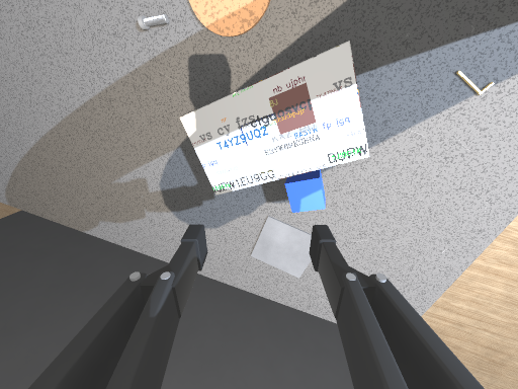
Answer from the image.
Question: How should the TCP move, along its own three axes, to reach the bolt? [cm] Return JSON. Use signs: + is right and down and forward.
Answer: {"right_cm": -12.4, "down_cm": -17.6, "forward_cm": 17.8}

Question: Determine whether the tile seen at (x=283, y=247) is positioned to the right of the gripper in the frame. Return JSON.
Answer: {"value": true}

Question: Where do I need to move, side to side and up and down, to be pointing at pixel (x=153, y=125)? [cm] Return JSON. Count right and down as positive.
Answer: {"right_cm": -15.8, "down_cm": -5.8}

Question: Tell me the along-axis distance from the gripper's tips to the tile seen at (x=283, y=247). [cm] Return JSON.
Answer: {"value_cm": 15.4}

Question: For alignment with the box seen at (x=282, y=125), how much vertical motion in the tool frame does the gripper need? [cm] Return JSON. Count down as positive.
Answer: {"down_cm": -6.9}

